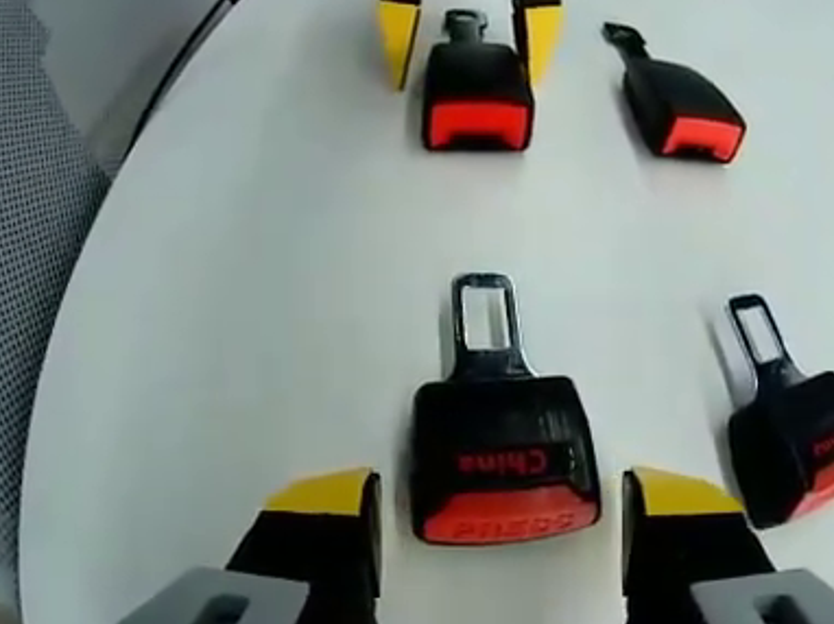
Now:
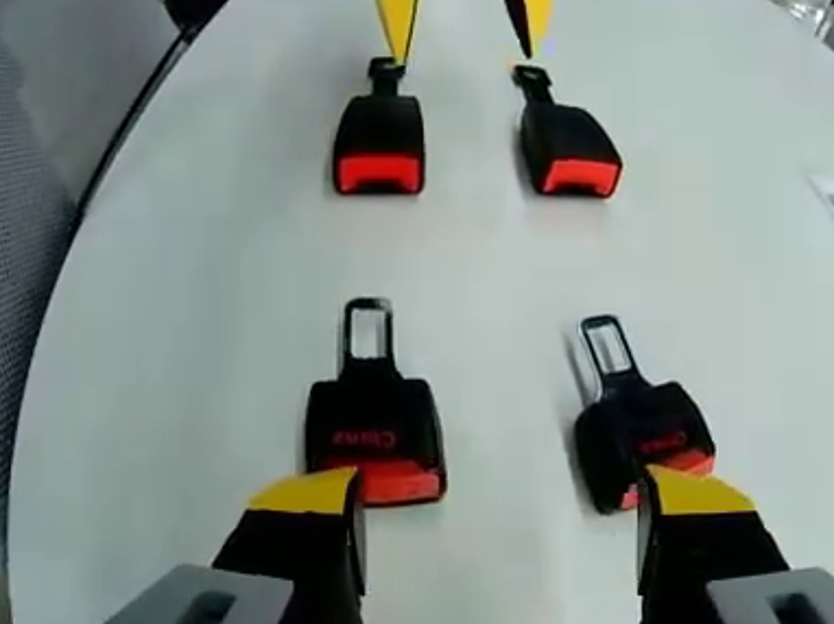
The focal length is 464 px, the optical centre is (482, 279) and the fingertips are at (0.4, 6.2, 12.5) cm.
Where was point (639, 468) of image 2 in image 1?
[802, 472]
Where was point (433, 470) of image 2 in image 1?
[591, 493]
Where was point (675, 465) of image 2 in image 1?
out of view
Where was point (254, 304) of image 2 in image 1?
[329, 281]
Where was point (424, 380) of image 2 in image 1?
[567, 379]
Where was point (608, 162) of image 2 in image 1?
[730, 123]
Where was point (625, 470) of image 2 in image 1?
[794, 474]
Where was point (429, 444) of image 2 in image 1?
[584, 462]
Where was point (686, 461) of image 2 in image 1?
out of view
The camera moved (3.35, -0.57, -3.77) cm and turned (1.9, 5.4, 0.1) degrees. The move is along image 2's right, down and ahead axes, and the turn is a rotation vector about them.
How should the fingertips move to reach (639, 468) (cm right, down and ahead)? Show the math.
Same point in image 1: (802, 472)
Lens distortion: too large to triangulate
Estimated depth ≈ 15.3 cm
Right of the camera ≈ 5.7 cm
Down from the camera ≈ 6.9 cm
Offset = (right, down, depth) − fingertips = (5.7, 6.9, 15.3) − (0.4, 6.2, 12.5) = (5.3, 0.7, 2.8) cm
Between the fingers? no
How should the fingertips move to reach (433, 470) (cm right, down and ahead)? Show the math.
Same point in image 1: (591, 493)
Lens distortion: too large to triangulate
Estimated depth ≈ 14.6 cm
Right of the camera ≈ -1.7 cm
Down from the camera ≈ 6.4 cm
Offset = (right, down, depth) − fingertips = (-1.7, 6.4, 14.6) − (0.4, 6.2, 12.5) = (-2.1, 0.2, 2.1) cm
Between the fingers? no
